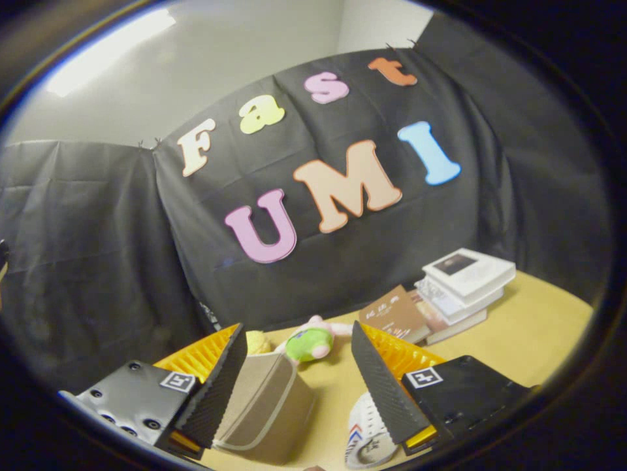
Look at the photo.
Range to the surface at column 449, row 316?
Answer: About 37.8 centimeters.
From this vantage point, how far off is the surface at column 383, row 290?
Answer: About 84.2 centimeters.
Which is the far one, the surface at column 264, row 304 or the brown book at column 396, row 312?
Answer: The surface at column 264, row 304.
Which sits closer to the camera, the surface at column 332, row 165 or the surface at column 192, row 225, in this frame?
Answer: The surface at column 332, row 165.
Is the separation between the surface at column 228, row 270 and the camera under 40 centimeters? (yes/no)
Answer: No.
